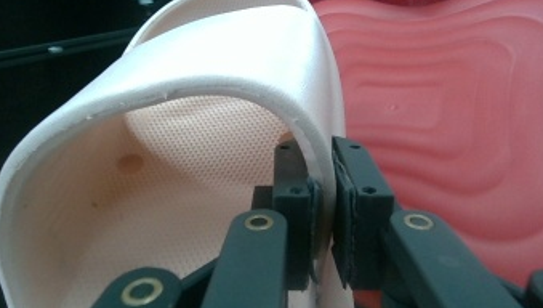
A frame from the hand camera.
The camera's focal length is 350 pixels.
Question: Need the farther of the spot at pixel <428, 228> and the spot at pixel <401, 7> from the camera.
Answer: the spot at pixel <401, 7>

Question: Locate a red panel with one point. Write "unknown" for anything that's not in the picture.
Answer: <494, 114>

